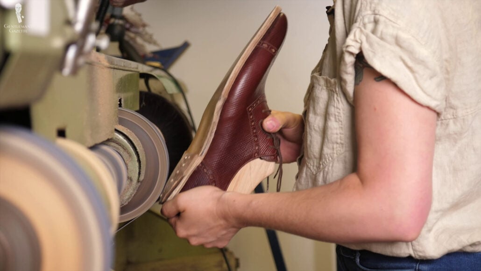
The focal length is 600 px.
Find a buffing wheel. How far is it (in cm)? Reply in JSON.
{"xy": [151, 164], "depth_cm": 82.7}
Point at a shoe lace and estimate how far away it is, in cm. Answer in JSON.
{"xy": [279, 154], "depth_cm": 84.5}
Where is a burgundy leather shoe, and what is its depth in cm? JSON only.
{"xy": [236, 124], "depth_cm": 80.3}
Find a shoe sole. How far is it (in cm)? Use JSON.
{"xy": [209, 130], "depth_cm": 78.5}
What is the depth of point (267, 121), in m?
0.83
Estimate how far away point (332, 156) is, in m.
0.67
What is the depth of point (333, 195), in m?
0.60
